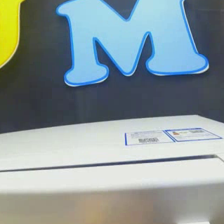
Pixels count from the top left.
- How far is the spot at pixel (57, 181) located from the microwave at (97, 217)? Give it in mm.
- About 32 millimeters.
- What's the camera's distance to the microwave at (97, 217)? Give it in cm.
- About 11.2 centimeters.
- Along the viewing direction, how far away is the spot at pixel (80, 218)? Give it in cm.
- About 11.2 centimeters.
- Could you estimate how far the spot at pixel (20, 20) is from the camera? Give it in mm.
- About 592 millimeters.
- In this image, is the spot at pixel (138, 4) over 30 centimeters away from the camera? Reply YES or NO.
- YES.
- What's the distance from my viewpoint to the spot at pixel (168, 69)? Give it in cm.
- About 52.5 centimeters.
